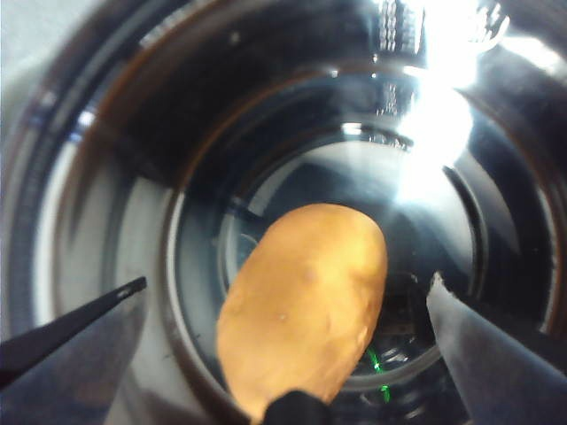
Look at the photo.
Measured from the camera, the potato is 13.8 centimetres away.
Aiming the tool tip at the potato without moving forward requires 0.5 centimetres right and 0.6 centimetres down.
